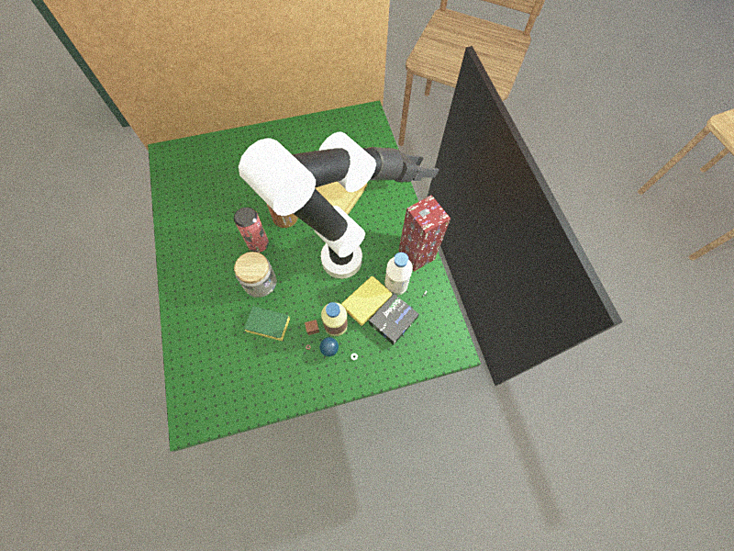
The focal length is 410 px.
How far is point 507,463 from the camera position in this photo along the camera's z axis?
1.482 metres

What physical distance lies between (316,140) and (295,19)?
0.307 meters

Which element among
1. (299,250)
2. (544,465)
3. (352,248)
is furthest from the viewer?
(544,465)

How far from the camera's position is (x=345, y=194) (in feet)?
3.609

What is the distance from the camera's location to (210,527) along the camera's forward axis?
4.548ft

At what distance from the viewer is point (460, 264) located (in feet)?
5.410

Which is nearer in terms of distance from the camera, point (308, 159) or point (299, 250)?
point (308, 159)

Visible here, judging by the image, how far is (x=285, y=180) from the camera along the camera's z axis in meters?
0.555

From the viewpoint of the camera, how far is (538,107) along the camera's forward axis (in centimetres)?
219.0

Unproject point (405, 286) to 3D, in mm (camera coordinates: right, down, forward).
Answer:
(89, 25, 948)

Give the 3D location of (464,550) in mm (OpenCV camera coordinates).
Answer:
(330, 927, 1371)

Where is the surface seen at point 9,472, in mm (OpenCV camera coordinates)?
(-1270, 700, 1444)

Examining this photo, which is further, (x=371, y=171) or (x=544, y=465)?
(x=544, y=465)

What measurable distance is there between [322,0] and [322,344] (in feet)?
2.575

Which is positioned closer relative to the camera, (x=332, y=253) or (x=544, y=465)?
(x=332, y=253)

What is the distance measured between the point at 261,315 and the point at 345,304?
0.194 m

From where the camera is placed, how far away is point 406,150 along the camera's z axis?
2059 mm

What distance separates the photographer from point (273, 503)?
1.418m

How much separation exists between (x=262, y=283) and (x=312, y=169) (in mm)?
370

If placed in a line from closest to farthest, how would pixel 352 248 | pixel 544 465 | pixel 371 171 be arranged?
1. pixel 371 171
2. pixel 352 248
3. pixel 544 465

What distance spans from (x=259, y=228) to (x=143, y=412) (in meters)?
1.043

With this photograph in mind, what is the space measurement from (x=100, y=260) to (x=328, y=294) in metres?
1.347

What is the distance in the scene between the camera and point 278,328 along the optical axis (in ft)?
3.031
